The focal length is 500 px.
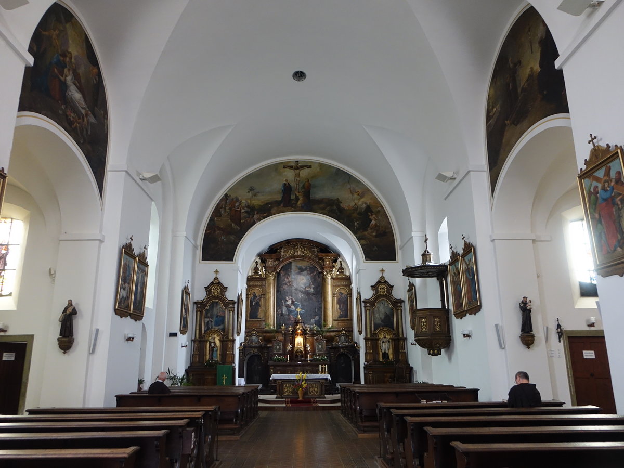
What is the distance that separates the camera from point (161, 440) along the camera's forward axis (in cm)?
459

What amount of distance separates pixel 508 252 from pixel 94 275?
7435 millimetres

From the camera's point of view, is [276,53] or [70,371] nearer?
[70,371]

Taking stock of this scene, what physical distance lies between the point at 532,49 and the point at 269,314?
18048mm

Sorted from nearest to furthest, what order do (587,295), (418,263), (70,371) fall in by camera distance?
(70,371) < (587,295) < (418,263)

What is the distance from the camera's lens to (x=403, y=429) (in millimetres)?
6227

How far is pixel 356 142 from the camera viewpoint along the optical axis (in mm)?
15125

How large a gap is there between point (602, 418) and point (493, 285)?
162 inches

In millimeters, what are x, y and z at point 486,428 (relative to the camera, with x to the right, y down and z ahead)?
(1589, 1769, 4508)

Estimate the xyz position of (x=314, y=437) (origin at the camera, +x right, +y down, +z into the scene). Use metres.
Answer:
(0.05, 3.95, 9.62)

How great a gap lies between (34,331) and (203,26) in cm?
691

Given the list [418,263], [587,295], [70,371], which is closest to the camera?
[70,371]

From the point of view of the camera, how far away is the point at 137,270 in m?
10.1

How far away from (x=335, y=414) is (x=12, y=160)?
9.83 metres

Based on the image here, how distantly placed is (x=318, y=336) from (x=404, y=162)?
402 inches

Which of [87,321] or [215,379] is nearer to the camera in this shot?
[87,321]

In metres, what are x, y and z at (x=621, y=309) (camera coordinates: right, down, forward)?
(3.18, 0.78, 5.10)

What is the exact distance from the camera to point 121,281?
9234 millimetres

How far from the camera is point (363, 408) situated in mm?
10102

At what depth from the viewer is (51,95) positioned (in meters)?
7.46

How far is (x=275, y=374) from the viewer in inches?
726

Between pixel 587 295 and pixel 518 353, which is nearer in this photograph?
pixel 518 353

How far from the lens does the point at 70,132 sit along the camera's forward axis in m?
8.08
